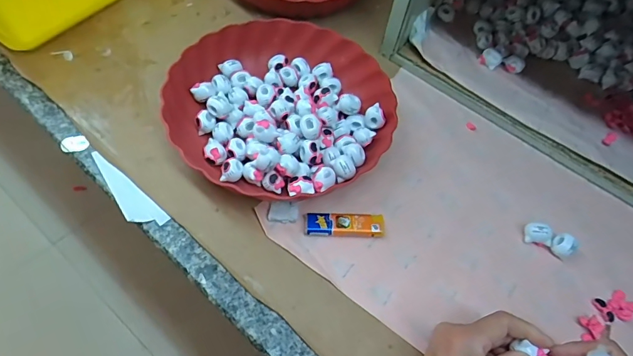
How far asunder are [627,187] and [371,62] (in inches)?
12.64

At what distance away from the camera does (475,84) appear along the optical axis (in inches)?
21.15

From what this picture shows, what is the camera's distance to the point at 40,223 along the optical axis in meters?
1.16

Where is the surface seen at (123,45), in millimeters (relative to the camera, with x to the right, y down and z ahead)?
(-246, -169, 524)

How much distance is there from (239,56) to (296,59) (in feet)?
0.23

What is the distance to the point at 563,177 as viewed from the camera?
0.49 meters

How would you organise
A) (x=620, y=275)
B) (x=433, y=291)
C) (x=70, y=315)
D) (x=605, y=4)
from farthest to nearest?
1. (x=70, y=315)
2. (x=605, y=4)
3. (x=620, y=275)
4. (x=433, y=291)

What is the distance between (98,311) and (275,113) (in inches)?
34.94

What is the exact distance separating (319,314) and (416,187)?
0.17m

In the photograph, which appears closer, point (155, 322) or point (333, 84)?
point (333, 84)

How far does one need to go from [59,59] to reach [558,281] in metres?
0.61

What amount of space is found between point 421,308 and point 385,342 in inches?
1.87

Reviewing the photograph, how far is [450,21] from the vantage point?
0.57 m

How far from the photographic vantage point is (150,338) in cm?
102.4

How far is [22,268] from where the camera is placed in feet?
3.59

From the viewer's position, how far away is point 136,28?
541 millimetres

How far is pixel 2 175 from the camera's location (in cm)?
122.8

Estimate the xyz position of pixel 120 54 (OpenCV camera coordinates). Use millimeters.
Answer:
(-245, -155, 513)

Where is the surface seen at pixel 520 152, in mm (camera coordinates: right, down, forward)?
(251, -31, 505)

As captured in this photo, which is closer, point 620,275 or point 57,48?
point 620,275

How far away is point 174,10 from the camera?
563mm

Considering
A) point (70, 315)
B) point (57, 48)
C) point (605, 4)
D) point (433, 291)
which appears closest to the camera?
point (433, 291)

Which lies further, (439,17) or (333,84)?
(439,17)
